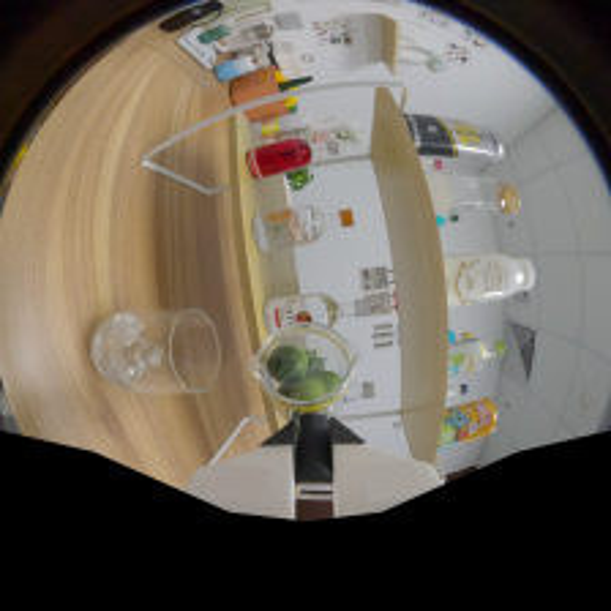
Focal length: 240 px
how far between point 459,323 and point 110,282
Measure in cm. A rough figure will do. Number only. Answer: 236
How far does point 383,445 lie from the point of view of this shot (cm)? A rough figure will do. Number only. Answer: 215
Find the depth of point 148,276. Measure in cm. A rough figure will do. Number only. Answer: 26
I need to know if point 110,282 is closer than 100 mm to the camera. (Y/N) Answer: N
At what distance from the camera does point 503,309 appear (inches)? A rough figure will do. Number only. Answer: 69
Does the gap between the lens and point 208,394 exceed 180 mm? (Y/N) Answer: Y
